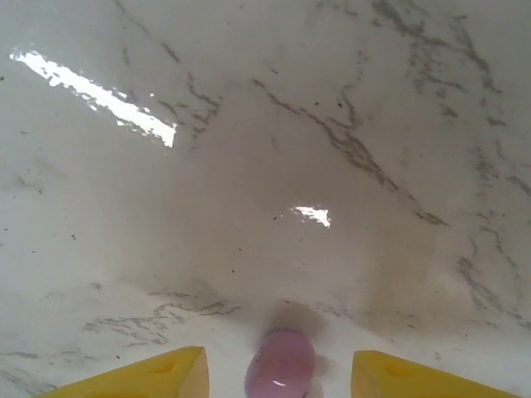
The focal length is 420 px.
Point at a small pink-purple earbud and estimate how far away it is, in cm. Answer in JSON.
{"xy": [281, 372], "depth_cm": 9.5}
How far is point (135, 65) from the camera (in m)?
0.072
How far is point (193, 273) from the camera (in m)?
0.097
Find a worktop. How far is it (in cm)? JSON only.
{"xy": [258, 111], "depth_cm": 7.4}
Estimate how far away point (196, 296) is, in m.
0.101
